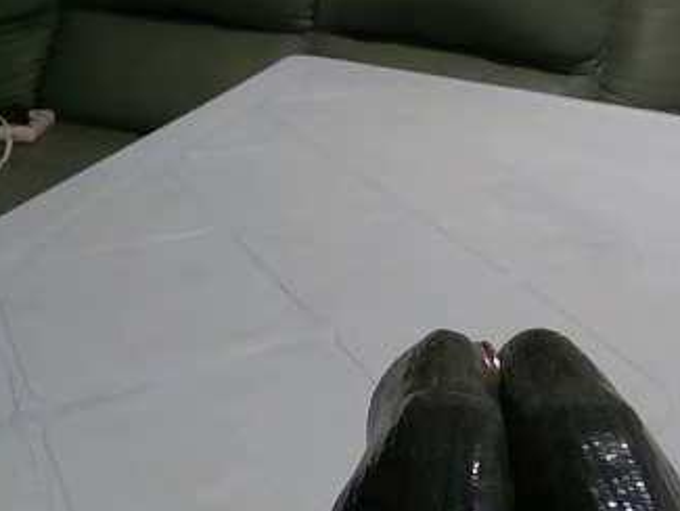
**How far is the point at (356, 235) located from the point at (404, 384)?
A. 35.0 cm B. 70.9 cm C. 49.8 cm**
A

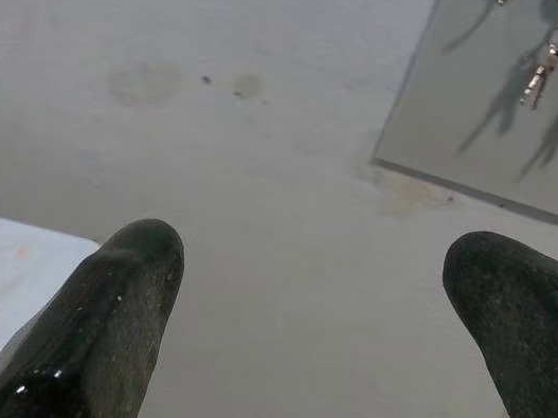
**How far is the point at (138, 152) located from the point at (549, 16)?
A. 42.1 cm B. 10.0 cm C. 86.4 cm D. 20.5 cm**
A

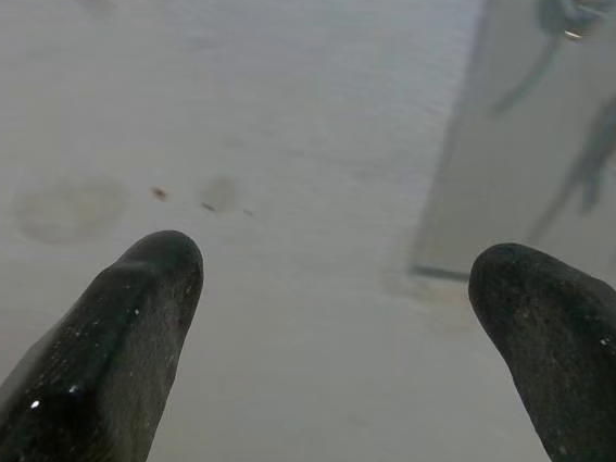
**How far is the point at (532, 146) located from the point at (289, 284)?
A. 12.8 cm B. 19.3 cm**
B

